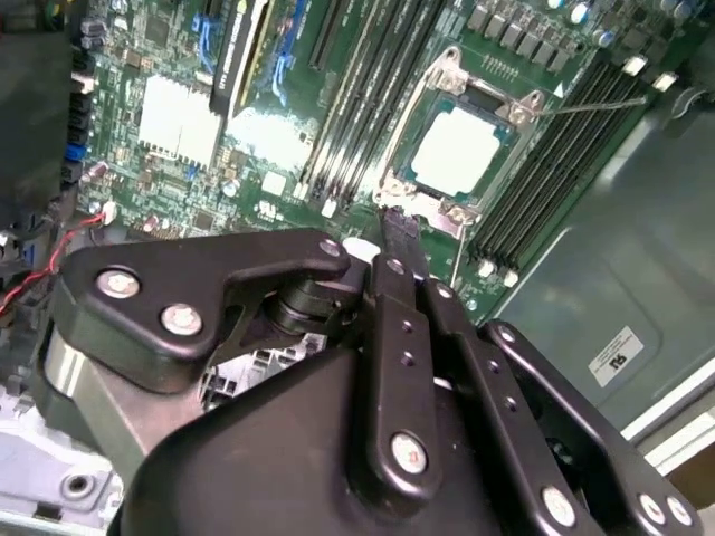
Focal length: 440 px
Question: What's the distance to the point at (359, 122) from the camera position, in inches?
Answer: ~10.3 inches.

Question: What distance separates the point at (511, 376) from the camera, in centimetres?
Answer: ~9.5 centimetres.

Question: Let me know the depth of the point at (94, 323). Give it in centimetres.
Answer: ~6.5 centimetres.

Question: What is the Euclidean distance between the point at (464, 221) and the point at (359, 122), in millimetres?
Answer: ~95 millimetres.

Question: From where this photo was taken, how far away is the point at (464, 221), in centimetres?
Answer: ~29.3 centimetres.

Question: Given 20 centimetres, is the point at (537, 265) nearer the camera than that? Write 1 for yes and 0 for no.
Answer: 0

